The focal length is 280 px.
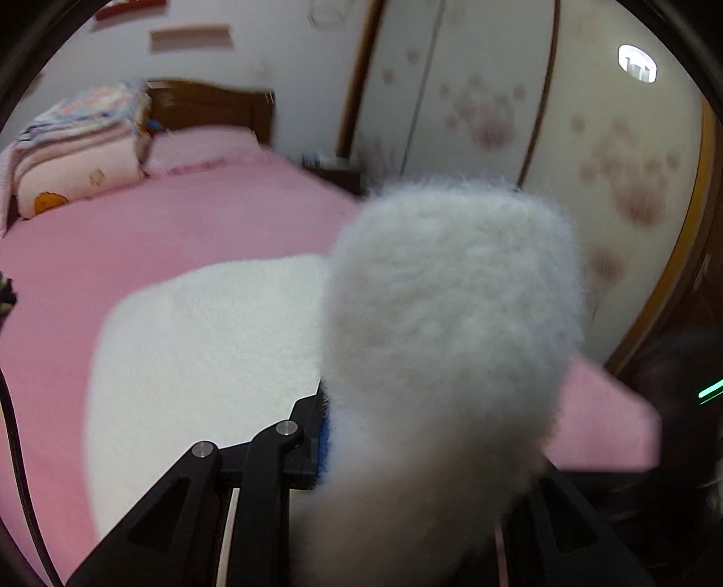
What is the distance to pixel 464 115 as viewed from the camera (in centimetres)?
105.0

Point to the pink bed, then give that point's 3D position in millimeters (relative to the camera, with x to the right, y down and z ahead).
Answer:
(158, 225), at (-463, -183, 503)

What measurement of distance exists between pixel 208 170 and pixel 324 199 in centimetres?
60.6

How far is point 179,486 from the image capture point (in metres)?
0.049

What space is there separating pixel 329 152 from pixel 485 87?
1.186m

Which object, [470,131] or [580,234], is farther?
[470,131]

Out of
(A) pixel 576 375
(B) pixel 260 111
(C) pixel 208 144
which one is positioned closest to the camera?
(A) pixel 576 375

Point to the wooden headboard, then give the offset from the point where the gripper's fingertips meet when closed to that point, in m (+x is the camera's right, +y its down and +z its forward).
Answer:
(208,104), offset (-0.810, -1.117, 0.907)

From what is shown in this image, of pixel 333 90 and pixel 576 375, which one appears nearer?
pixel 576 375

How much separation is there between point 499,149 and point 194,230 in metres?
1.193

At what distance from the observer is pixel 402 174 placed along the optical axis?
4.911 feet

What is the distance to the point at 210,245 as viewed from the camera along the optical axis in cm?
47.0

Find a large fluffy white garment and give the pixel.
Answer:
(204, 352)

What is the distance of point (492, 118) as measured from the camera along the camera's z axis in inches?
37.23

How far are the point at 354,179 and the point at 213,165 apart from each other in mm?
844

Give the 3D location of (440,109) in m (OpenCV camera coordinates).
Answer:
(0.422, -1.020, 1.144)

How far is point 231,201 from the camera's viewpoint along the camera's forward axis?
68.3cm

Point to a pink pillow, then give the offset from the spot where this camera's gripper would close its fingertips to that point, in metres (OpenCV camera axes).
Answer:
[204,149], offset (-0.706, -0.745, 0.845)

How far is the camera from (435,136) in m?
1.223

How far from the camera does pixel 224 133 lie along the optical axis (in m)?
1.096

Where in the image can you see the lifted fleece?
[452,316]

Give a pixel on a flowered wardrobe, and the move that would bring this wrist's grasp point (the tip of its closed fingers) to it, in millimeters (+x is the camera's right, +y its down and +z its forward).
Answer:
(542, 135), offset (758, -735, 671)

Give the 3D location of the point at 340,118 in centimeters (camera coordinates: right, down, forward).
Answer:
(-13.0, -132.3, 165.2)
